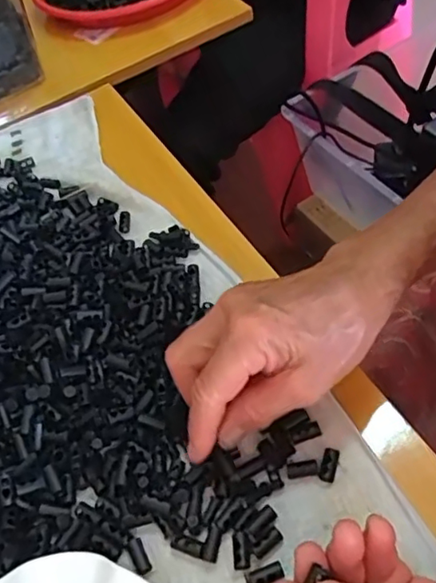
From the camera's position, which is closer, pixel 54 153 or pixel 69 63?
pixel 54 153

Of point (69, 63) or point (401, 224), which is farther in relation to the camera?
point (69, 63)

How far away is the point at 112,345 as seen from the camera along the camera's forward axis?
1.329ft

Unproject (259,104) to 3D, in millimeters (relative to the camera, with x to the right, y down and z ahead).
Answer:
(65, -296, 910)

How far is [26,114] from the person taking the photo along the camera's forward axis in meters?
0.624

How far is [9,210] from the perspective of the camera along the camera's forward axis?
1.667 feet

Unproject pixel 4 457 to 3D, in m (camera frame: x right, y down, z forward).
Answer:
(-0.134, 0.104, 0.368)

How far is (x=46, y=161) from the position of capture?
558 mm

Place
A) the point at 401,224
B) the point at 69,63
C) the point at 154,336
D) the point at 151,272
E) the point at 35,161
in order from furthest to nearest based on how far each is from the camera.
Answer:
the point at 69,63, the point at 35,161, the point at 151,272, the point at 154,336, the point at 401,224

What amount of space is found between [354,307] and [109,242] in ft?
0.778

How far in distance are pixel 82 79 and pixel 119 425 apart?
44.6 cm

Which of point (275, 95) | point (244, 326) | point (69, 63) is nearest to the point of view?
point (244, 326)

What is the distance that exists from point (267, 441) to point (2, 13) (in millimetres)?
519

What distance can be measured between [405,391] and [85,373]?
0.814 feet

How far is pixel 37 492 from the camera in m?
0.357

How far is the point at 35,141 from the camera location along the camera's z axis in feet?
1.898

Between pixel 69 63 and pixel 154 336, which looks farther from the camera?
pixel 69 63

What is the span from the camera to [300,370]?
0.312 meters

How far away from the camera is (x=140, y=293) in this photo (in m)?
0.428

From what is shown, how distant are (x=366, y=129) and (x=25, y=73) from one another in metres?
0.468

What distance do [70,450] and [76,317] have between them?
9.3cm

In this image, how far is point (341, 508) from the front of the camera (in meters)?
0.333

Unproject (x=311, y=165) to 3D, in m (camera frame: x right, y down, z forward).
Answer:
(0.136, -0.184, 0.844)
